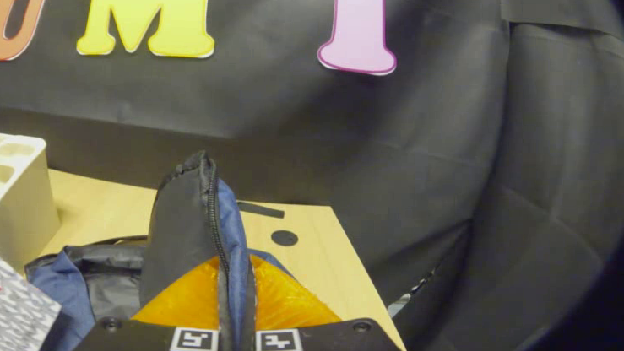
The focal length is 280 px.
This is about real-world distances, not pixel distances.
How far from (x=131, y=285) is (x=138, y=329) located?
0.345 m

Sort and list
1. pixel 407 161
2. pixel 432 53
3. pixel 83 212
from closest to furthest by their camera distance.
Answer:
pixel 83 212
pixel 432 53
pixel 407 161

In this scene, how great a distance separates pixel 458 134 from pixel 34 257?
901mm

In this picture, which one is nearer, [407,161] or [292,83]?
[292,83]

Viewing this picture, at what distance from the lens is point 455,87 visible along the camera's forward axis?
0.550m

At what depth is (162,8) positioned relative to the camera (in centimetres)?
42.0

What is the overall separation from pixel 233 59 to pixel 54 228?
1.714ft

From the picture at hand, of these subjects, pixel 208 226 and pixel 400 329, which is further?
pixel 400 329

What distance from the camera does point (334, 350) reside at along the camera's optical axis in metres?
0.065

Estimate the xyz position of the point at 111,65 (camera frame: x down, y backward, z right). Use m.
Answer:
(-0.279, -0.445, -0.424)

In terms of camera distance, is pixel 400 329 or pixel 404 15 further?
pixel 400 329

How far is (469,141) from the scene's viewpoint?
59.7cm

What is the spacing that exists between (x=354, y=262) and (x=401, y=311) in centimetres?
53.5

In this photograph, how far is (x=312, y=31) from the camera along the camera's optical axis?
1.567 feet

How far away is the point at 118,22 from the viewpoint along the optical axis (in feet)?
1.346

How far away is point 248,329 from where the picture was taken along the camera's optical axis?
0.077m

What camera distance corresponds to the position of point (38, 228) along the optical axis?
0.280m

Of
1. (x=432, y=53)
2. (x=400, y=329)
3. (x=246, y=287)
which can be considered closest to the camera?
(x=246, y=287)

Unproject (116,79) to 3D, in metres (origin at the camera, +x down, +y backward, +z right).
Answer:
(-0.241, -0.459, -0.413)

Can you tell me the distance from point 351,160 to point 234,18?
421mm

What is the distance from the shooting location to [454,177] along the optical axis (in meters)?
0.633

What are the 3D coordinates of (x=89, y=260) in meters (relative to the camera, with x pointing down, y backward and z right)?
(0.153, -0.291, -0.311)

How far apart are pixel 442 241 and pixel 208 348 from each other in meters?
0.782
